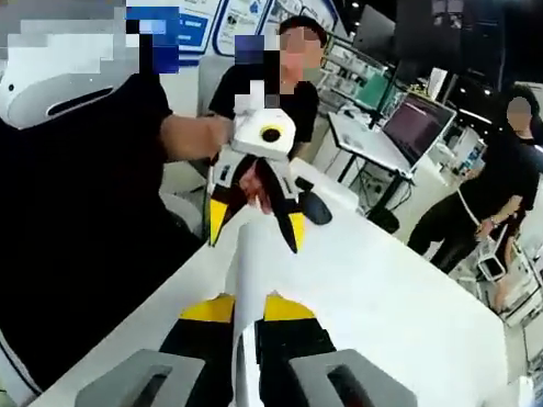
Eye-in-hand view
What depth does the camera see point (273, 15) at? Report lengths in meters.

2.0

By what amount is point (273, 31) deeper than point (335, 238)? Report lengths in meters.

1.7

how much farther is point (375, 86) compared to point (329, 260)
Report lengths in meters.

0.8

